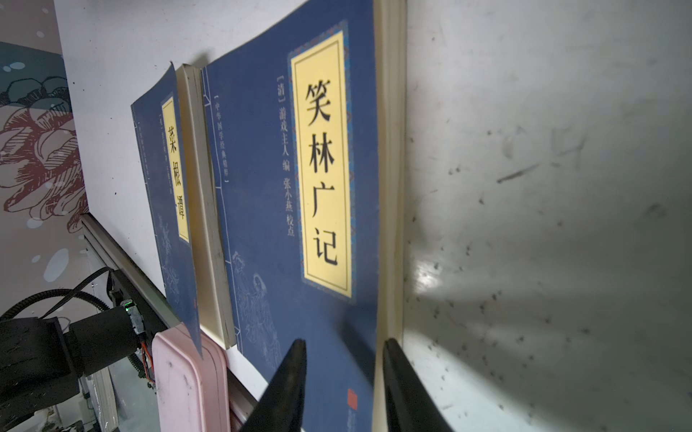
To drop the shelved navy book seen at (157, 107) out of the shot soonest, which way should the camera pan, left or right?

Right.

To centre the shelved navy book in the next shot, should the wrist yaw right or left?

Left.

